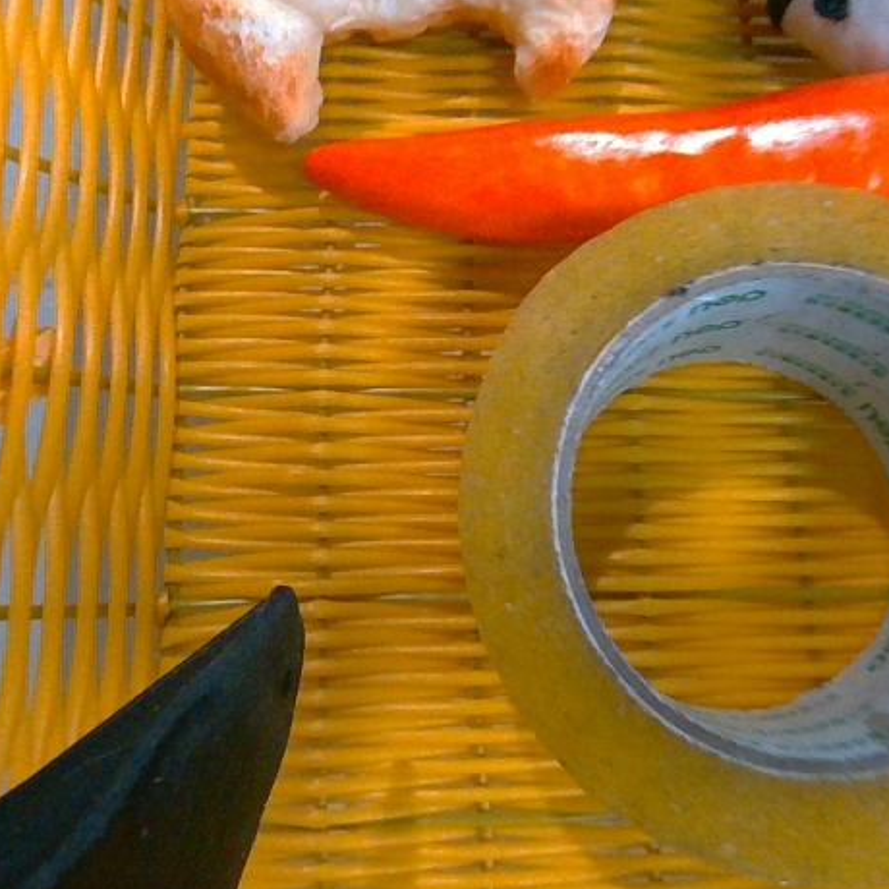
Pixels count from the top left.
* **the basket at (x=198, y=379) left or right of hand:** left
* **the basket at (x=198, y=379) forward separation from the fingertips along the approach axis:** 7.6 cm
